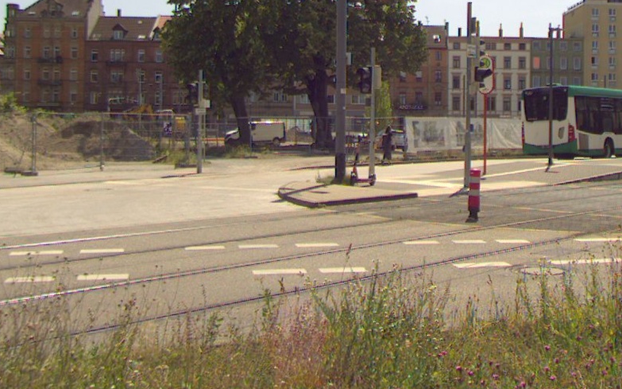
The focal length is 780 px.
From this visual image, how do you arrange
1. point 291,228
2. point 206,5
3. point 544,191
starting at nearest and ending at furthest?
point 291,228
point 544,191
point 206,5

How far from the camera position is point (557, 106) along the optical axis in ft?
106

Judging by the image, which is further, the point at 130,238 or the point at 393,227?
the point at 393,227

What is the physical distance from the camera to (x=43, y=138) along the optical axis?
126 feet

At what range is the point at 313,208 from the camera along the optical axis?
13.9 metres

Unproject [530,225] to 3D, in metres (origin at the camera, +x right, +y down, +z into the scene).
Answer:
(3.28, 0.44, 11.61)

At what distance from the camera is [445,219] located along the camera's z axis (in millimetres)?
12425

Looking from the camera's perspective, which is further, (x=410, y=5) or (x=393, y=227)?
(x=410, y=5)

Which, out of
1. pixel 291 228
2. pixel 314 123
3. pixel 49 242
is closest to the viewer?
pixel 49 242

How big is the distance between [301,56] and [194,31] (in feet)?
26.8

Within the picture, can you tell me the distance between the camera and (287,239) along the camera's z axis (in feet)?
33.5

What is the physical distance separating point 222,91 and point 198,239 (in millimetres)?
39404

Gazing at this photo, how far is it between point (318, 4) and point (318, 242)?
126ft

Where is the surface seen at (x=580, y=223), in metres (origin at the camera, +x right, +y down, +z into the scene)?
(4.05, 0.43, 11.63)

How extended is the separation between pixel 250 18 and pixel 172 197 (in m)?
33.1

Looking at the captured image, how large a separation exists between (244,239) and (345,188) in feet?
21.1

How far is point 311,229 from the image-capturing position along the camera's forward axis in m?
11.1

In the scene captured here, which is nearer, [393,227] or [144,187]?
[393,227]

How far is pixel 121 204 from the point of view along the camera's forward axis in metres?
14.6

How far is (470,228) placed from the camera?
36.8 feet

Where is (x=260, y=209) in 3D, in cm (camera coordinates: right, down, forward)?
(-86, 23, 1365)

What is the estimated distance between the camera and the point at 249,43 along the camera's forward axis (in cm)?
4705

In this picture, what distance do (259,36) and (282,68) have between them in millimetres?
3514
